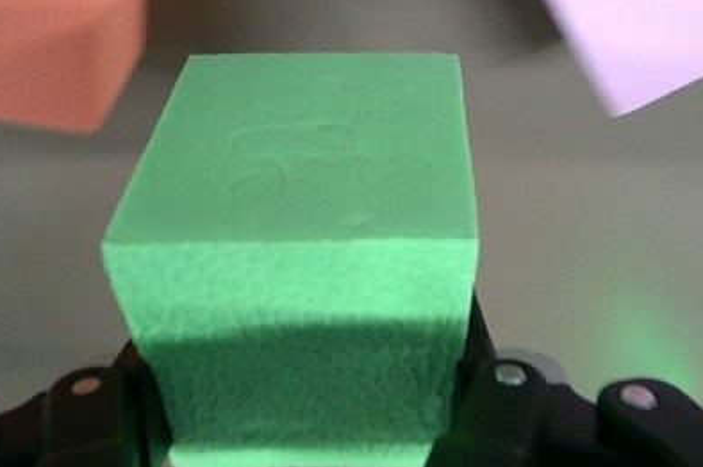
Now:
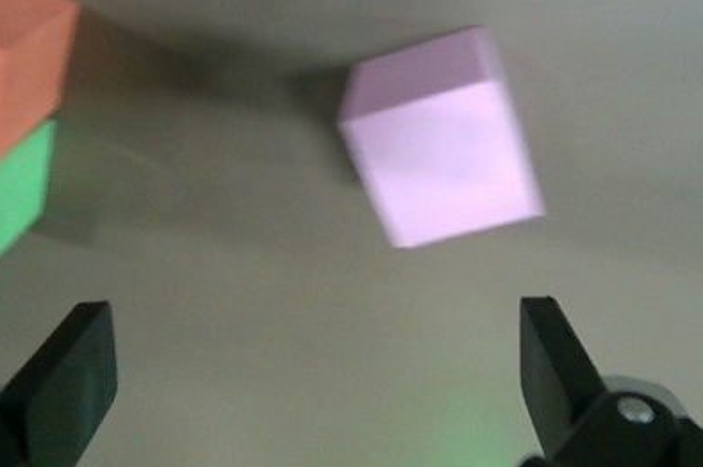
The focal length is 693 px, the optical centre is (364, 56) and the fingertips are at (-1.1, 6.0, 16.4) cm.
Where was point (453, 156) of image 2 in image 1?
out of view
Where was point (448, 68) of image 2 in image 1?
out of view
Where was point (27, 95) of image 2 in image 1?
[116, 30]
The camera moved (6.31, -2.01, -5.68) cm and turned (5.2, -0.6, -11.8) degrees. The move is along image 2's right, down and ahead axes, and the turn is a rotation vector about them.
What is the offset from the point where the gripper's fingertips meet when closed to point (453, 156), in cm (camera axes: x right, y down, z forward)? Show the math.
In image 1: out of view, so can't triangulate
Depth by eye ≈ 26.2 cm
Right of the camera = (x − centre x) × depth / focal length = (453 − 364) × 26.2 / 693 = 3.4 cm
Down from the camera = (y − centre y) × depth / focal length = (156 − 56) × 26.2 / 693 = 3.8 cm
Offset = (right, down, depth) − fingertips = (3.4, 3.8, 26.2) − (-1.1, 6.0, 16.4) = (4.5, -2.2, 9.8) cm
Would the fingertips close on that exact spot? no
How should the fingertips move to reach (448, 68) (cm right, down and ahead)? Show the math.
In image 1: out of view, so can't triangulate
Depth by eye ≈ 27.3 cm
Right of the camera = (x − centre x) × depth / focal length = (448 − 364) × 27.3 / 693 = 3.3 cm
Down from the camera = (y − centre y) × depth / focal length = (68 − 56) × 27.3 / 693 = 0.5 cm
Offset = (right, down, depth) − fingertips = (3.3, 0.5, 27.3) − (-1.1, 6.0, 16.4) = (4.4, -5.5, 10.9) cm
Would the fingertips close on that exact spot? no
